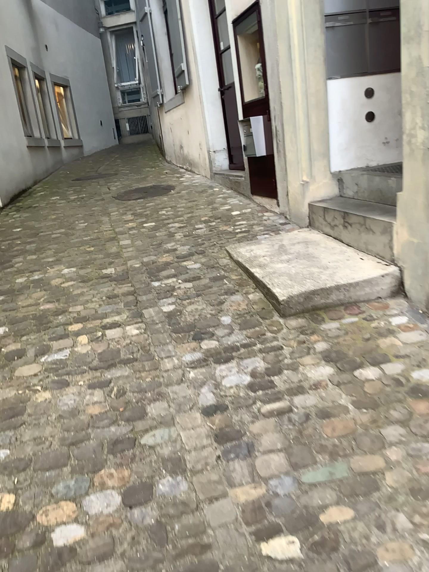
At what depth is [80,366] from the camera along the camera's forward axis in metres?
2.18

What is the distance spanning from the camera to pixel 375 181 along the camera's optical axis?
127 inches

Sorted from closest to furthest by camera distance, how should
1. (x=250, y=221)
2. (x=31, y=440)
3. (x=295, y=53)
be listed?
(x=31, y=440) → (x=295, y=53) → (x=250, y=221)

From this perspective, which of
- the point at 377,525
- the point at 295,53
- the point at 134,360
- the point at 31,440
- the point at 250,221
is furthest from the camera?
the point at 250,221

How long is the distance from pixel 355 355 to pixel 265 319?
498 millimetres

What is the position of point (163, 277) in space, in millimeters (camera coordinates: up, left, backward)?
(17, 319, -3014)

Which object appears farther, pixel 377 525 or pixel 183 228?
pixel 183 228

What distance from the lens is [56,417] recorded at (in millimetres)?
1858

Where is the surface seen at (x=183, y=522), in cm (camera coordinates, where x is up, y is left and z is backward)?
(-71, 9, -140)

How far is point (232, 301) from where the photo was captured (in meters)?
2.59

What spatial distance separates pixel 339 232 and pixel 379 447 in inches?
65.1

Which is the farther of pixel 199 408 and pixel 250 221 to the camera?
pixel 250 221

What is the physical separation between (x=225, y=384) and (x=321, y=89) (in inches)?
91.4

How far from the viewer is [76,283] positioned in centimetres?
310

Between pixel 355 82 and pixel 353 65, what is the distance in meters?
0.12

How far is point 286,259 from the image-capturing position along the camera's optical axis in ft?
9.39

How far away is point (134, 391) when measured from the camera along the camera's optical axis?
198 centimetres

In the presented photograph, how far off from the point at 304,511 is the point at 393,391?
663mm

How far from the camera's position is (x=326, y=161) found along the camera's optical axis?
3449mm

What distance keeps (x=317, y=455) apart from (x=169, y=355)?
0.86 m

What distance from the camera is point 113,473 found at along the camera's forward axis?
159 cm

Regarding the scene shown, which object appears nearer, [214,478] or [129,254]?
[214,478]

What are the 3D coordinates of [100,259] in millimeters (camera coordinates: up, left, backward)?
(151, 829, -3498)
